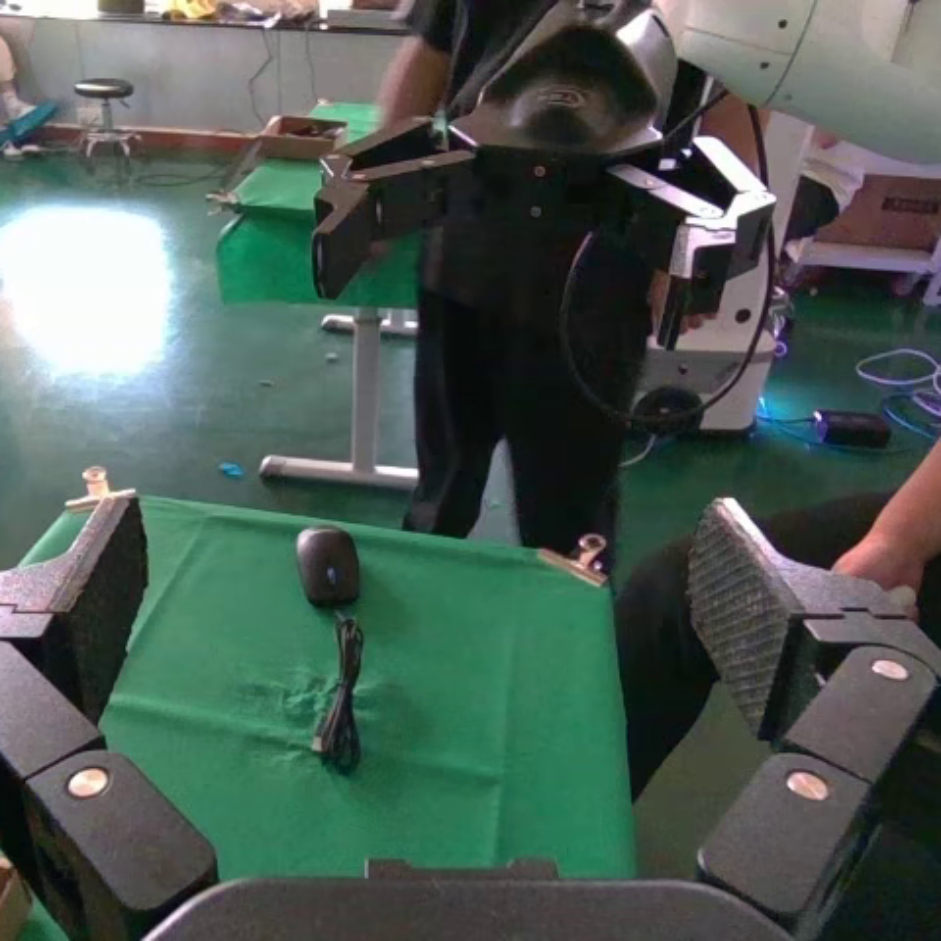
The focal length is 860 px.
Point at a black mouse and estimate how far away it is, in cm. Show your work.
Pixel: (326, 553)
Edge pixels: (324, 526), (331, 606)
Apparent size = √((331 - 324)² + (606 - 526)²) = 80 px
Real size ≈ 8.2 cm
Depth = focal length × real size / apparent size = 860 × 8.2 / 80 = 88.1 cm
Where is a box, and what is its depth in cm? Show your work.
Pixel: (898, 210)
Edge pixels: (884, 245), (889, 177)
Apparent size = √((889 - 884)² + (245 - 177)²) = 68 px
Real size ≈ 26.3 cm
Depth = focal length × real size / apparent size = 860 × 26.3 / 68 = 332.6 cm
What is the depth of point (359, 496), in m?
2.229
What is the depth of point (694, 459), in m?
2.402
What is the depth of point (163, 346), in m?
2.877
